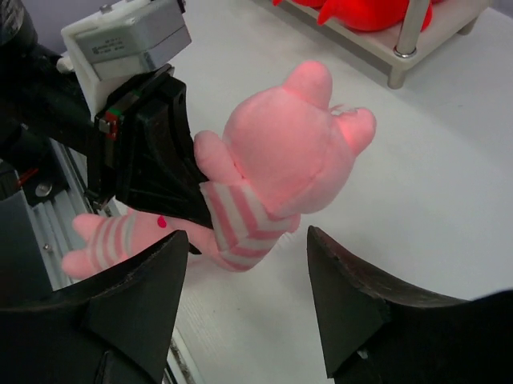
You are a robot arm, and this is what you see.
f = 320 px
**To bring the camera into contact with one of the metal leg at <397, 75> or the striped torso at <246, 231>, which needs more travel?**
The metal leg.

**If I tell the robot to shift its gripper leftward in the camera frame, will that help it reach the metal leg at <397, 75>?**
No.

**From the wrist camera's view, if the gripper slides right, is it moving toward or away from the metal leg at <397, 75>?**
Toward.

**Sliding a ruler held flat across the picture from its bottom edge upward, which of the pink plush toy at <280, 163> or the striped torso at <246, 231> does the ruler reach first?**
The striped torso.

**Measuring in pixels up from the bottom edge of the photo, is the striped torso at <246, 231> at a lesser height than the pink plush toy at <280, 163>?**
Yes.

